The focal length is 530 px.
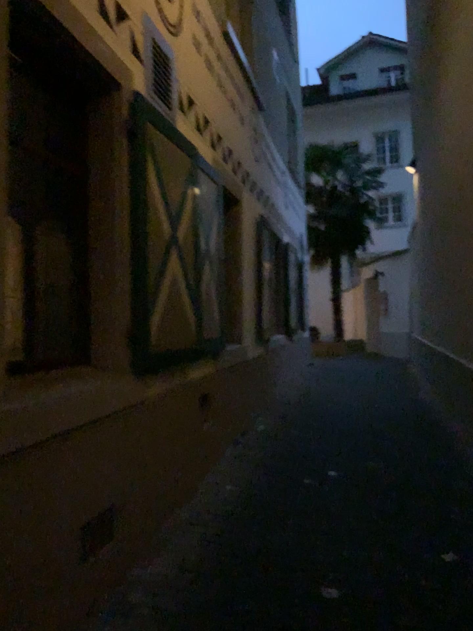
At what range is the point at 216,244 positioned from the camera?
437 centimetres

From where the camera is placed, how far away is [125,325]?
278cm

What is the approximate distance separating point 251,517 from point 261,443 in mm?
1620

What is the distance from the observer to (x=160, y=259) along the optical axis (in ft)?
10.1

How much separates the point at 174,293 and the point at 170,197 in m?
0.59

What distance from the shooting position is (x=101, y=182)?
9.14 ft

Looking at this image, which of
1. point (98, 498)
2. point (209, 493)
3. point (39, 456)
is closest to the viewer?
point (39, 456)

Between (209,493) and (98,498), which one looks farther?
(209,493)

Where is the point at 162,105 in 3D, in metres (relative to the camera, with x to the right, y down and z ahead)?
(-0.44, -1.24, 3.22)

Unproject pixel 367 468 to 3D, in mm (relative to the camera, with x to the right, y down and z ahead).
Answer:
(1048, 1271, 4203)

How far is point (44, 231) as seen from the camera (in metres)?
2.52

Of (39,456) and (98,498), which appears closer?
(39,456)

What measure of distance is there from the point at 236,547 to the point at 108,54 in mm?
2650

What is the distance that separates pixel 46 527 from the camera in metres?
2.00

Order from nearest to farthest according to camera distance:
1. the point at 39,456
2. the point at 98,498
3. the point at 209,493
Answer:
the point at 39,456 < the point at 98,498 < the point at 209,493

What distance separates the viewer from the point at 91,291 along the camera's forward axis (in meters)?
2.78

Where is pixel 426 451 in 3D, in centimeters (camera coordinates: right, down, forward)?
(164, 123, 455)

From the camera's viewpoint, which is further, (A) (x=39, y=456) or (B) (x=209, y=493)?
(B) (x=209, y=493)

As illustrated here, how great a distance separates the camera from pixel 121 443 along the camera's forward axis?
267 cm

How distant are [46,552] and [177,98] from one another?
299 centimetres

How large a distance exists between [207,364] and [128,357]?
4.88 ft

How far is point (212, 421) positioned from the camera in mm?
4418

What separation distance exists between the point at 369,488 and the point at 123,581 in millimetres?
1924
